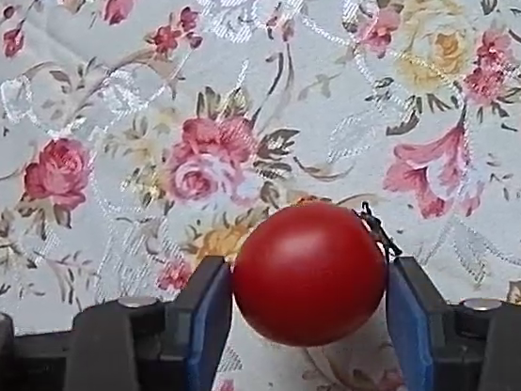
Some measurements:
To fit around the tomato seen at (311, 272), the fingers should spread 3.0 cm.
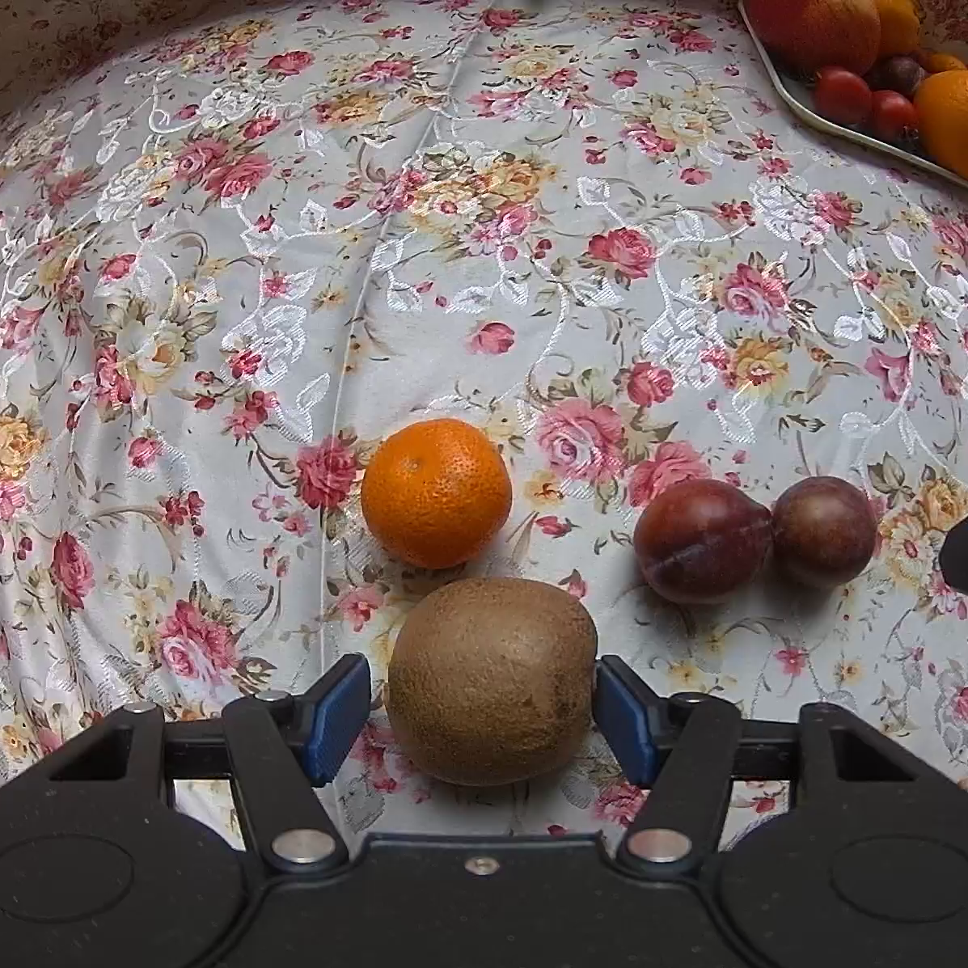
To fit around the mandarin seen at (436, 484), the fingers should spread 3.9 cm.
